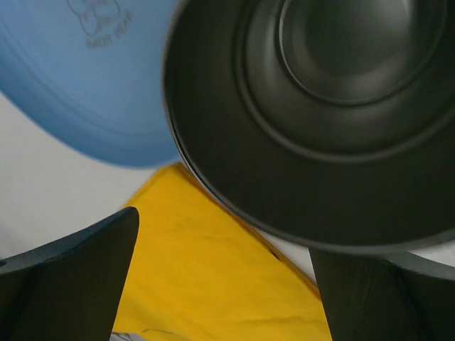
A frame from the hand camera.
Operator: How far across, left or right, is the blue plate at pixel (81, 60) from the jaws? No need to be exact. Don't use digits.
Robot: Left by nine centimetres
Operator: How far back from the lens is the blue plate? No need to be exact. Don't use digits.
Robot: Eighteen centimetres
